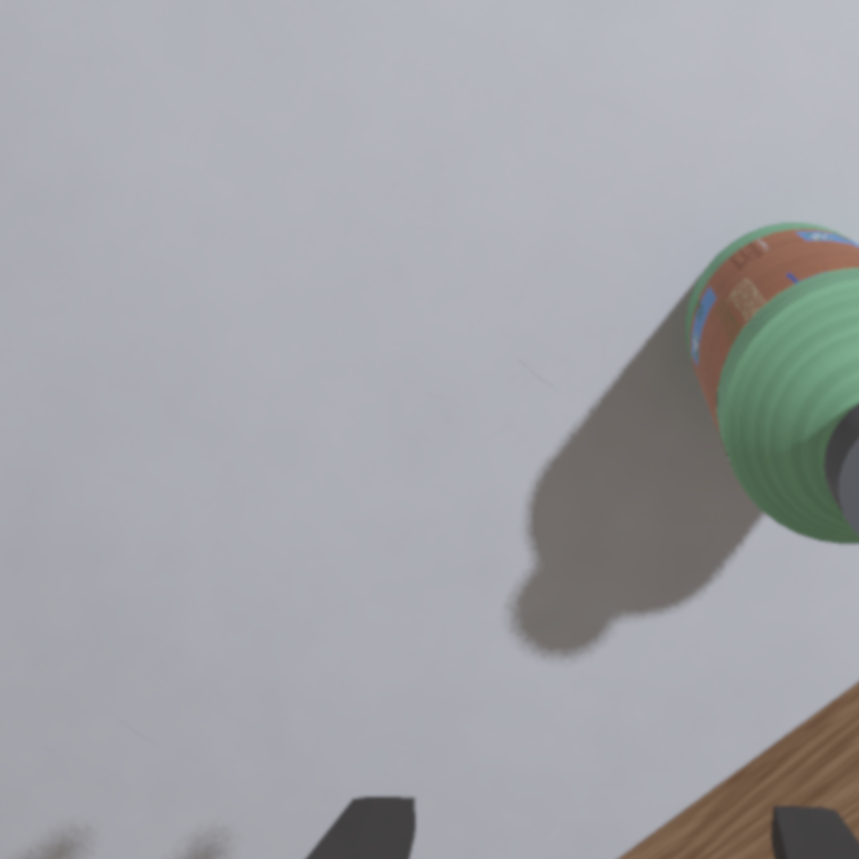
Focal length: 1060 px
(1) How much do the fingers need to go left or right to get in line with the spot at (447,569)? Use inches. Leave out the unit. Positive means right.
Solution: -2.0
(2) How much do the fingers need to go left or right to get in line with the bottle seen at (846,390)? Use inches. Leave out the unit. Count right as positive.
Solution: +2.0
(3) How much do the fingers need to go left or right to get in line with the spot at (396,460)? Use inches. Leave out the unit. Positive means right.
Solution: -2.6
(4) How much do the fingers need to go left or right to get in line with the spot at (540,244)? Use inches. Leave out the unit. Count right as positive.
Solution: -0.8
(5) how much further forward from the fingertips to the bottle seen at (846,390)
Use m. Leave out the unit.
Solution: 0.125
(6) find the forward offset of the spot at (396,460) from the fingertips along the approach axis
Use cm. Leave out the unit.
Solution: 23.8
